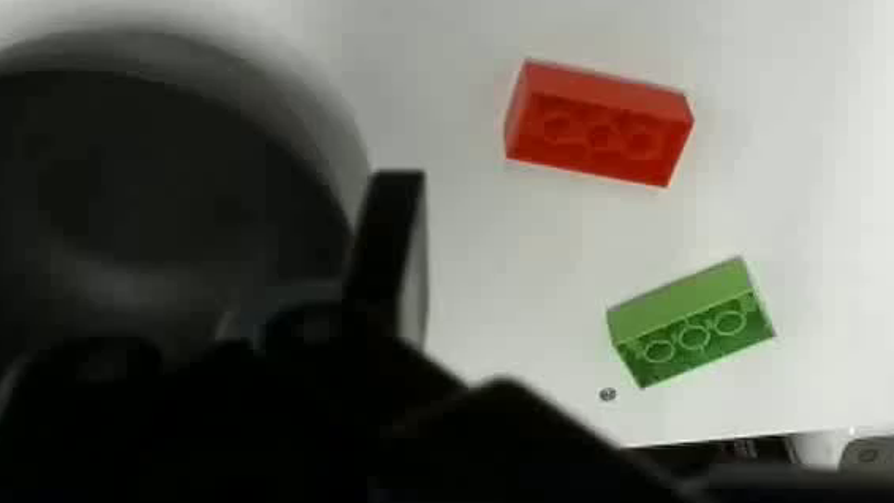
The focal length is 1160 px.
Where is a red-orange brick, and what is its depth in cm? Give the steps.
Location: (597, 122)
Endpoints: (509, 107), (688, 140)
Span in pixels = √((688 − 509)² + (140 − 107)²) = 182 px
Physical span ≈ 7.0 cm
Distance from the camera = focal length × physical span ÷ span in pixels = 1160 × 7.0 ÷ 182 = 44.6 cm
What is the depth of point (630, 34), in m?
0.433
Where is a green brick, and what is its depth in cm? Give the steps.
Location: (689, 320)
Endpoints: (616, 352), (758, 295)
Span in pixels = √((758 − 616)² + (352 − 295)²) = 153 px
Physical span ≈ 6.6 cm
Distance from the camera = focal length × physical span ÷ span in pixels = 1160 × 6.6 ÷ 153 = 50.0 cm
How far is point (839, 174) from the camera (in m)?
0.475
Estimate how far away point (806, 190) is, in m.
0.479
